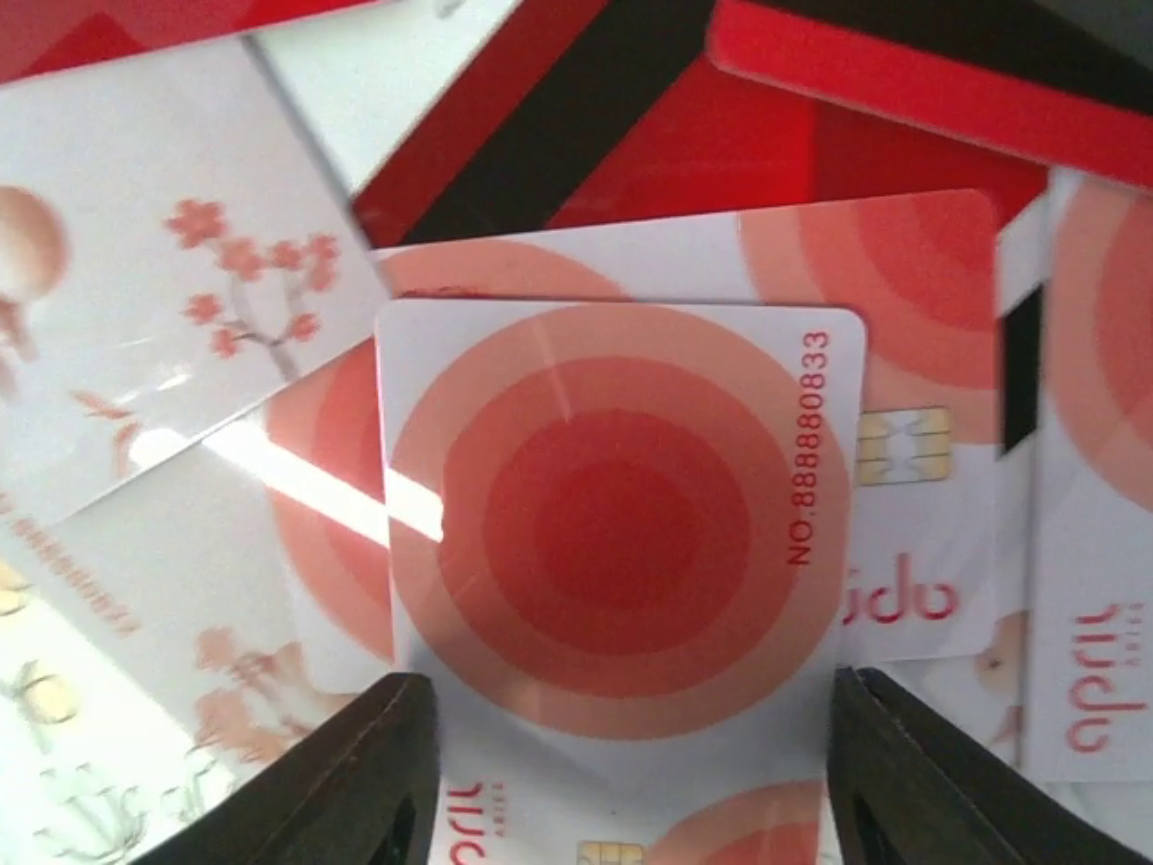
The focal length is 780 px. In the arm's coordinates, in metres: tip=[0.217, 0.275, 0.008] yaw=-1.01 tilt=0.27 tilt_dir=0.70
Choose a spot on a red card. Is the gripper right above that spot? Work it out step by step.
Red card: pixel (1087, 85)
Spot straight below the gripper: (642, 710)
Error right in the image ≈ 0.046 m
Error up in the image ≈ 0.071 m
Image right, in the arm's axes = (cos(yaw), sin(yaw)) = (cos(-1.01), sin(-1.01)) = (0.532, -0.847)
Image up, in the arm's axes = (-sin(yaw), cos(yaw)) = (0.847, 0.532)
Move = error right * image right + error up * image up = 0.046 * (0.532, -0.847) + 0.071 * (0.847, 0.532) = (0.085, -0.001) m
New position = tip + move = (0.217, 0.275) + (0.085, -0.001) = (0.302, 0.274) m
Distance to move = sqrt(0.085^2 + (-0.001)^2) = 0.085 m
Lined up (within 0.02 m)? 0.085 >= 0.02, so no
